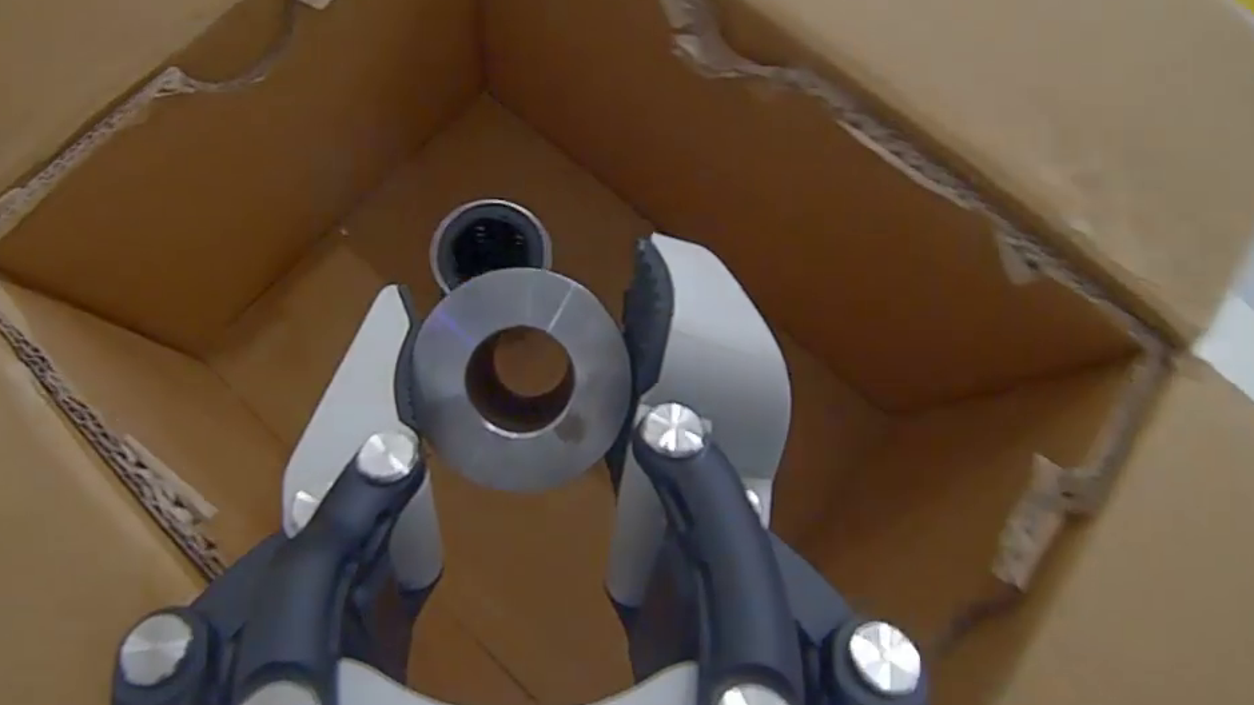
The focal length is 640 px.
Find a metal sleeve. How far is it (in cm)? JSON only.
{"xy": [585, 405], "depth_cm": 9.9}
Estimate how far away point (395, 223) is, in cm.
34.9
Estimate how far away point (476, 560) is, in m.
0.30
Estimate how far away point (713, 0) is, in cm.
21.4
